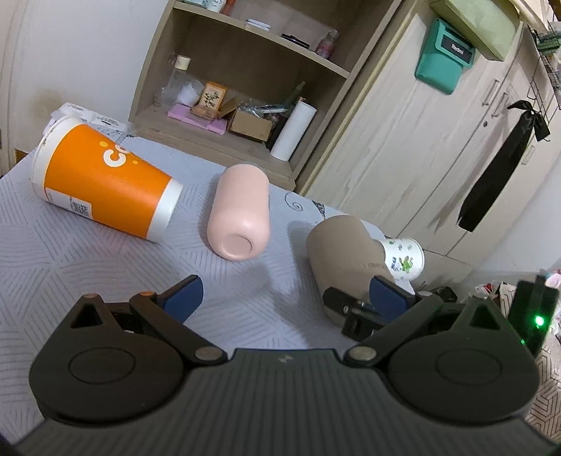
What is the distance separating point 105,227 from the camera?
199 millimetres

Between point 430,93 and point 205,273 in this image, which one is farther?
point 430,93

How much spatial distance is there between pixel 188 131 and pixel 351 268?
22.49 inches

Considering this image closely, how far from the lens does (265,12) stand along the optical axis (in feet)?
2.121

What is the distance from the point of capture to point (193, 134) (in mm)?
626

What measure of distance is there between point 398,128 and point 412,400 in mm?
668

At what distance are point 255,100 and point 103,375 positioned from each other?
2.954ft

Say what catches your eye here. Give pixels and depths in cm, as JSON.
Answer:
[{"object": "pink cup", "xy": [240, 214], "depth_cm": 22.9}, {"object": "orange cup", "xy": [106, 182], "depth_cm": 16.9}, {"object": "grey patterned table", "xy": [71, 267], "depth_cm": 15.4}]

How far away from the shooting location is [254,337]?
199mm

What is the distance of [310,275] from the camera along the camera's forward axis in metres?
0.295

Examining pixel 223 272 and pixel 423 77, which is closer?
pixel 223 272

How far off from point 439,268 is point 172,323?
124.5cm

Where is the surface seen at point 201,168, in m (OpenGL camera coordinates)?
(-0.116, 0.067, -0.354)

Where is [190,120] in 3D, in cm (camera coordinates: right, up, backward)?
(-25.6, 26.3, -65.6)

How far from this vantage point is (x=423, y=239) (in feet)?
2.844

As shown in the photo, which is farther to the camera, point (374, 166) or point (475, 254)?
point (475, 254)

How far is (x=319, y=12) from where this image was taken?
0.657 m

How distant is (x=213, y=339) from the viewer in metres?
0.179
